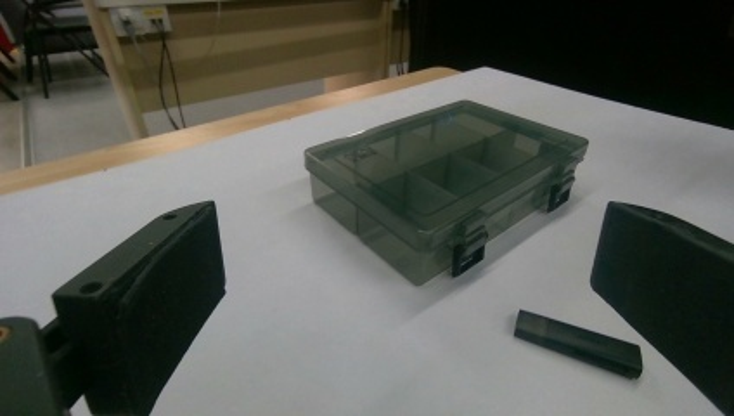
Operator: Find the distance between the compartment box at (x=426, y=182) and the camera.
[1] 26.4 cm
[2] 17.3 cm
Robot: 1
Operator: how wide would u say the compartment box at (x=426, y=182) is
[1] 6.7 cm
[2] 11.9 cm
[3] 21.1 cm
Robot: 3
